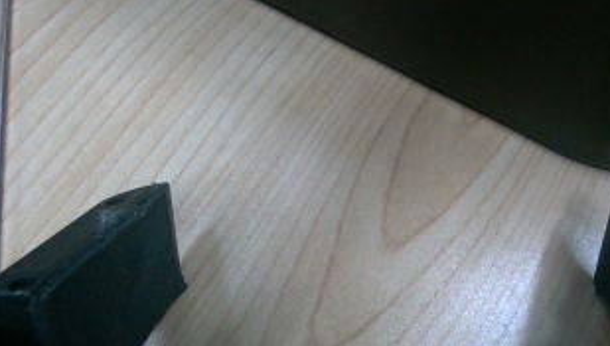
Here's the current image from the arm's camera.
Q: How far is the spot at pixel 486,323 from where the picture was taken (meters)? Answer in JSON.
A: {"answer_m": 0.087}
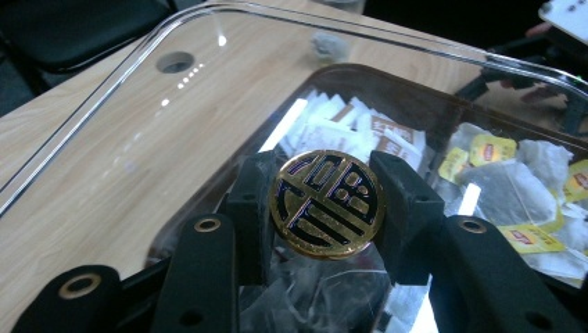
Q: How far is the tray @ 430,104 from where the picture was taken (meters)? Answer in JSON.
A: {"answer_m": 0.266}
